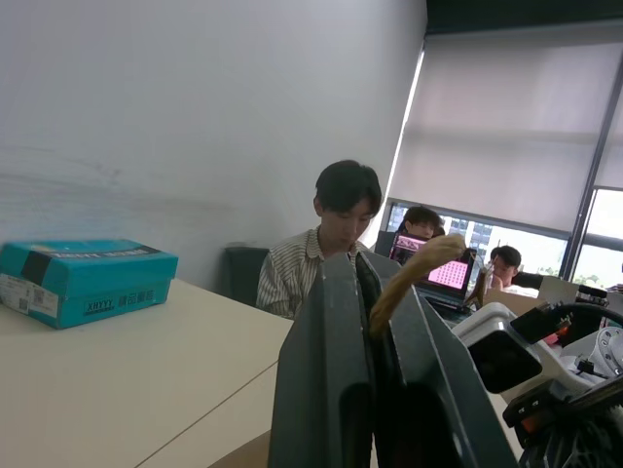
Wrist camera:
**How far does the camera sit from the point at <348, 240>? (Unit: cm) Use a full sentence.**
Relative to the camera, the point at <348, 240> sits at a depth of 113.0cm.

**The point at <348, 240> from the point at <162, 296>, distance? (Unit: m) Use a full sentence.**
Measured point to point, the point at <348, 240> and the point at <162, 296> are 0.540m apart.

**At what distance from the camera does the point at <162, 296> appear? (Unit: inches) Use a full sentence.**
In camera coordinates, the point at <162, 296> has a depth of 32.7in.

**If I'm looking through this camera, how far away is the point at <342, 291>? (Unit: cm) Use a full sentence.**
The range from the camera to the point at <342, 291> is 7.1cm.

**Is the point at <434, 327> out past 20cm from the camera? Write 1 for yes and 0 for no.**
0

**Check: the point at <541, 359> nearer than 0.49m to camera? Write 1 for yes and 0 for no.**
1

